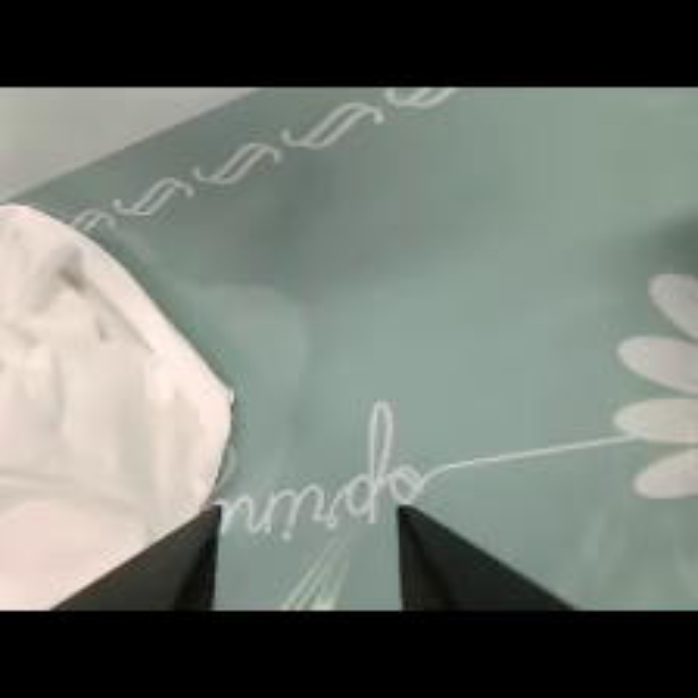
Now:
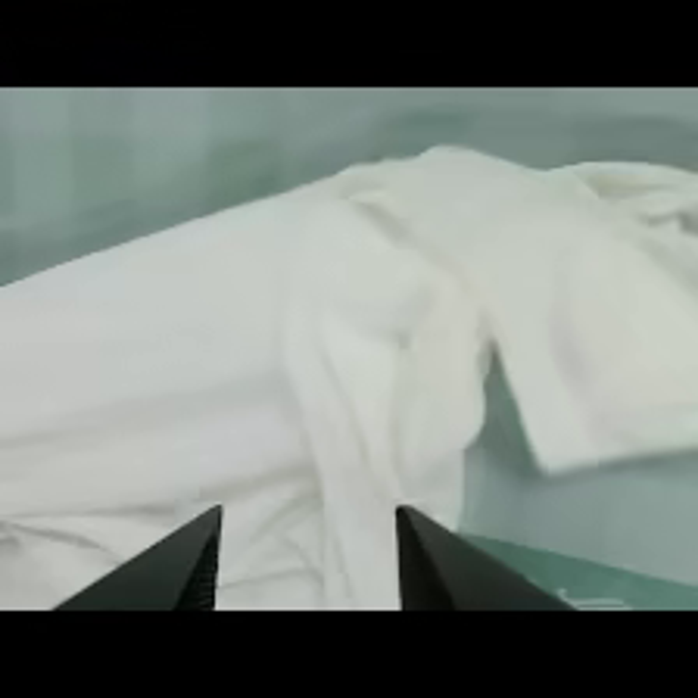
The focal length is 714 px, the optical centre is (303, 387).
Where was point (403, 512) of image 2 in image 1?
on the gripper
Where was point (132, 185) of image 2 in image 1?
out of view
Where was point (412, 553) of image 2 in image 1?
on the gripper
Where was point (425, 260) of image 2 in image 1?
out of view
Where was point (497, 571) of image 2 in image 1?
on the gripper
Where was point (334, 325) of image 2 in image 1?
out of view
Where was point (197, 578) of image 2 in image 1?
on the gripper
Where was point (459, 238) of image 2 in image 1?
out of view
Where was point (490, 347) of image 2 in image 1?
out of view
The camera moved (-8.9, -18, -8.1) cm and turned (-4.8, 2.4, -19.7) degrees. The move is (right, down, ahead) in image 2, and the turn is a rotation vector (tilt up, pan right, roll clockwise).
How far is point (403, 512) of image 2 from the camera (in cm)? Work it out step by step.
Match in image 1: it moves with the camera, so can't triangulate
Depth: about 19.0 cm
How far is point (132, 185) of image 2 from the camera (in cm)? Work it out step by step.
Match in image 1: out of view, so can't triangulate
Depth: about 34.9 cm
